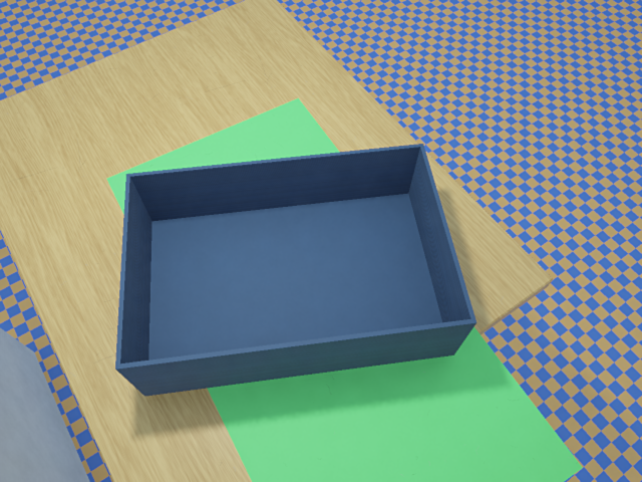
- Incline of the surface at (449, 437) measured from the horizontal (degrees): 0
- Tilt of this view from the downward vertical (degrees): 30
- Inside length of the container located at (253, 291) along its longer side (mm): 362
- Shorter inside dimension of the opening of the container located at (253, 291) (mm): 235
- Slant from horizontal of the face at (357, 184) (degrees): 90
